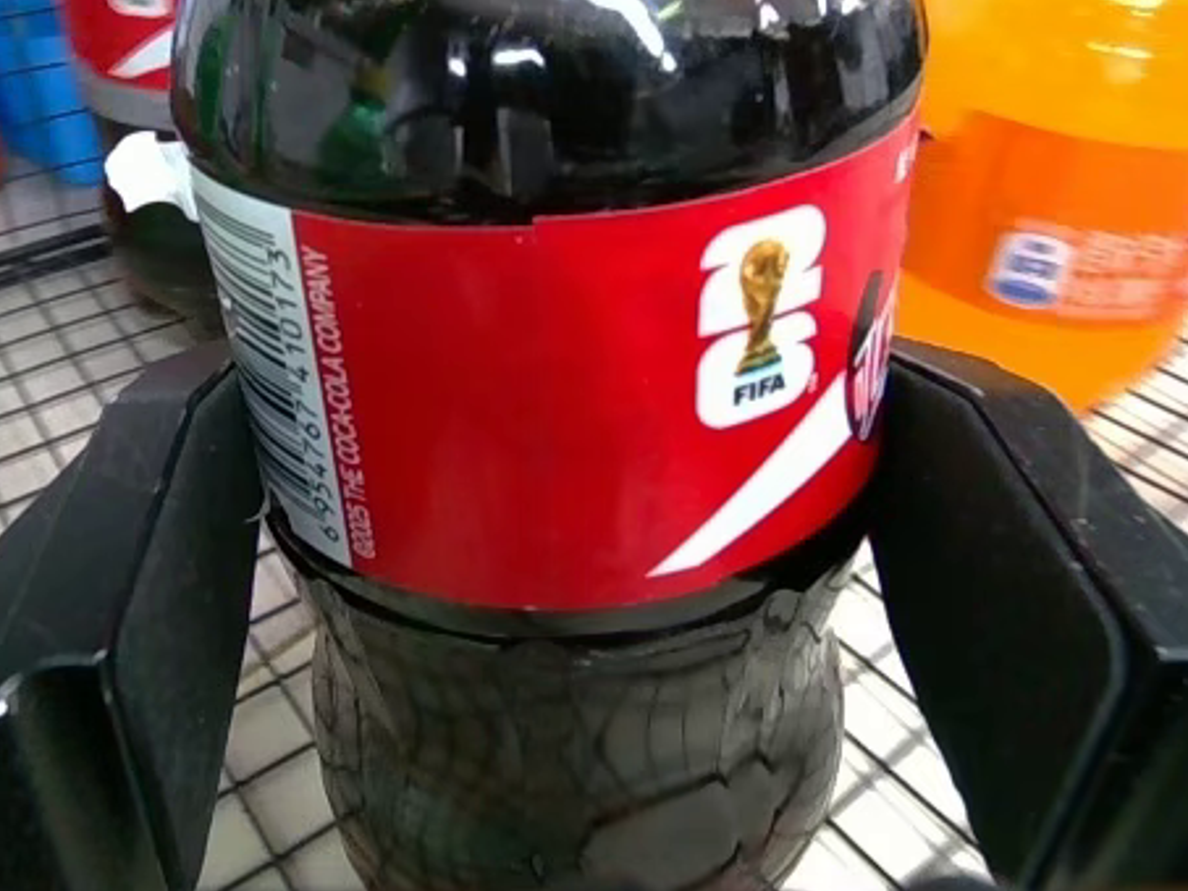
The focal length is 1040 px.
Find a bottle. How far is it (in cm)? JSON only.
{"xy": [549, 310], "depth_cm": 6.4}
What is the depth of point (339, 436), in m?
0.073
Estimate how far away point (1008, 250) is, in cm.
18.4
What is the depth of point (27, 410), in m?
0.235
